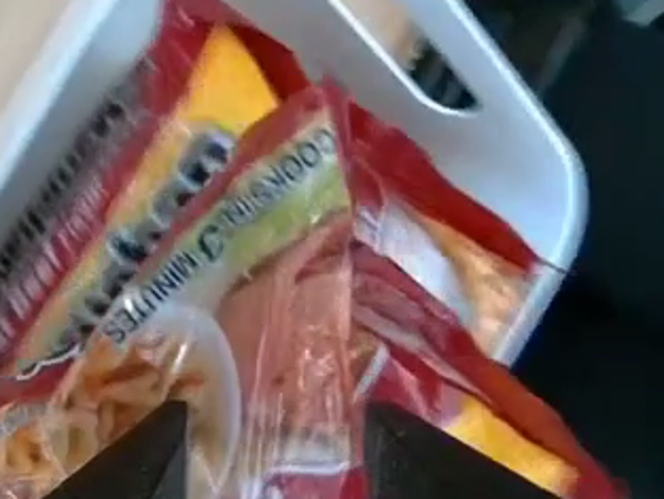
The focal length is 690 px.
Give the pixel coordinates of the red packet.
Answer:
[247, 342]

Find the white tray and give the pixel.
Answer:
(457,90)

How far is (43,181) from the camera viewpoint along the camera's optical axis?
201mm

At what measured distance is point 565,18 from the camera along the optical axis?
0.270 metres

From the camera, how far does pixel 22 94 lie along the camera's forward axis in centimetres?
19.3

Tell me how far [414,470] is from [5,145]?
0.162 m

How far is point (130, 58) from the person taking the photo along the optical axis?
212 millimetres

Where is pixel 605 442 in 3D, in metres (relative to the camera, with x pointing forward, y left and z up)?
(0.607, -0.224, -0.162)

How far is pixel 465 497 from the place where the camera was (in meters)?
0.074

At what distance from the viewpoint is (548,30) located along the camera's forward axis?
0.273 m

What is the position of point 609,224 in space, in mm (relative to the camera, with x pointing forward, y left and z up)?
(639, -231, 20)

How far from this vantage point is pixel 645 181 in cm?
62.8

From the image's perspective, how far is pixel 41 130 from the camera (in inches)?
7.82

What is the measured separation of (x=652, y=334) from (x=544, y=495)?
620mm
